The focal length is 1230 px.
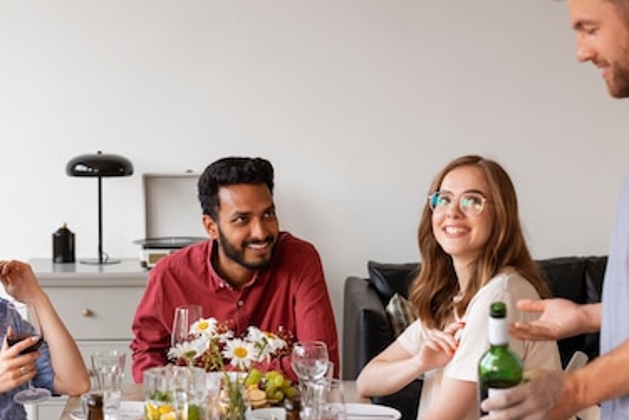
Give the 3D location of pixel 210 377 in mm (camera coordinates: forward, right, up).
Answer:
(2553, -218, -350)

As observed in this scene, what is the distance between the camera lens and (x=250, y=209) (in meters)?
3.32

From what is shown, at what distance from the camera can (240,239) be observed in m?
3.35

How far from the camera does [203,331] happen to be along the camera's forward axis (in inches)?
104

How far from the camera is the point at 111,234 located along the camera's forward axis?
16.5 feet

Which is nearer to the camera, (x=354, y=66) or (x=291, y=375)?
(x=291, y=375)

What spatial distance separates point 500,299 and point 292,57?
254 cm

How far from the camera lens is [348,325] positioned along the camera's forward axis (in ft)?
15.4

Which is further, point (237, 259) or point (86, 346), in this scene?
point (86, 346)

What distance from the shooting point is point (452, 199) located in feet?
9.42

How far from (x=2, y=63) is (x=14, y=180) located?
478mm

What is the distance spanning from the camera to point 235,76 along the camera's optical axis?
5.04 metres

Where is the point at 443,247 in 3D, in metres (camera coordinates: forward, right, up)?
(2.89, 0.30, -0.09)

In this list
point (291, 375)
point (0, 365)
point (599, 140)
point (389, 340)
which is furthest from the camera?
point (599, 140)

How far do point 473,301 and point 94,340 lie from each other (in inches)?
86.4

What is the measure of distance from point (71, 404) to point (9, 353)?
0.46m

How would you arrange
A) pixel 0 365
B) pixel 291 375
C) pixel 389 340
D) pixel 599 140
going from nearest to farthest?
1. pixel 0 365
2. pixel 291 375
3. pixel 389 340
4. pixel 599 140

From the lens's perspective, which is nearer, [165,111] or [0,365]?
[0,365]

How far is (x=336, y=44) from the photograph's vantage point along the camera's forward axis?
16.7 ft

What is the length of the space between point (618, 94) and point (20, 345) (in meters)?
1.28

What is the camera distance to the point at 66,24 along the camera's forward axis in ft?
16.3

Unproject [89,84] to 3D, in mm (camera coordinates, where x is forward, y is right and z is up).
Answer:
(4977, -915, 510)

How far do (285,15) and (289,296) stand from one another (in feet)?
6.24
